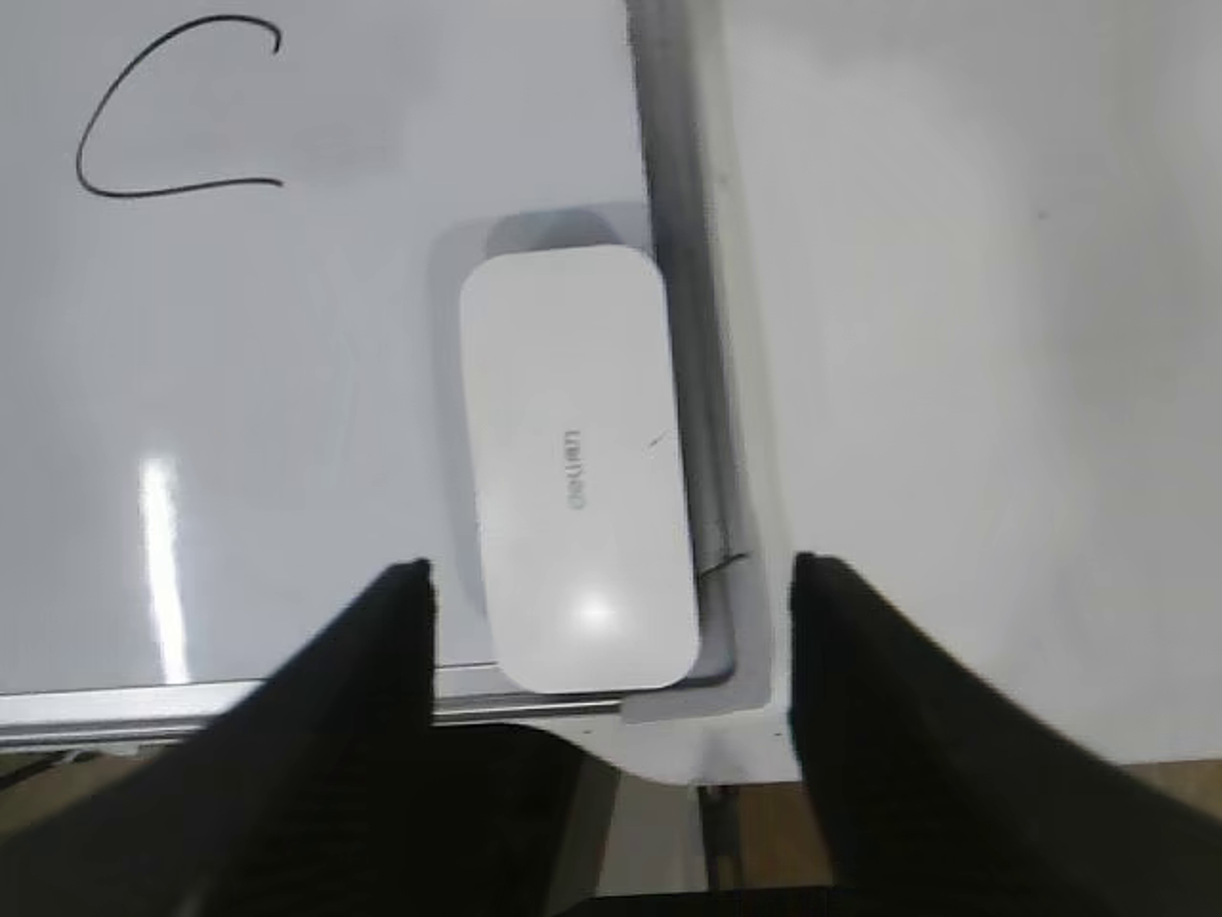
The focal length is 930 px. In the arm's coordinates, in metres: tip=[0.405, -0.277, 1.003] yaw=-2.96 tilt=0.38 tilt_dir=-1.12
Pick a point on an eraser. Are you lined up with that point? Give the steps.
Eraser: at (573, 467)
Where the gripper would land: (651, 478)
Offset right in the picture ≈ -0.023 m
Offset up in the picture ≈ 0.003 m
Picture right, in the arm's axes = (cos(yaw), sin(yaw)) = (cos(-2.96), sin(-2.96)) = (-0.984, -0.181)
Picture up, in the arm's axes = (-sin(yaw), cos(yaw)) = (0.181, -0.984)
Move = offset right × picture right + offset up × picture up = -0.023 × (-0.984, -0.181) + 0.003 × (0.181, -0.984) = (0.023, 0.001) m
Goal = tip + move = (0.405, -0.277) + (0.023, 0.001) = (0.428, -0.276) m
Distance to move = √(0.023² + 0.001²) = 0.023 m
Lined up (within 0.02 m)? 0.023 ≥ 0.02, so no
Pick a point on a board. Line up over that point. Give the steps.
Board: at (955, 342)
Where the gripper would land: (651, 478)
Offset right in the picture ≈ 0.096 m
Offset up in the picture ≈ 0.038 m
Picture right, in the arm's axes = (cos(yaw), sin(yaw)) = (cos(-2.96), sin(-2.96)) = (-0.984, -0.181)
Picture up, in the arm's axes = (-sin(yaw), cos(yaw)) = (0.181, -0.984)
Move = offset right × picture right + offset up × picture up = 0.096 × (-0.984, -0.181) + 0.038 × (0.181, -0.984) = (-0.088, -0.055) m
Goal = tip + move = (0.405, -0.277) + (-0.088, -0.055) = (0.317, -0.332) m
Distance to move = √((-0.088)² + (-0.055)²) = 0.104 m
Lined up before moving (within 0.02 m)? 0.104 ≥ 0.02, so no
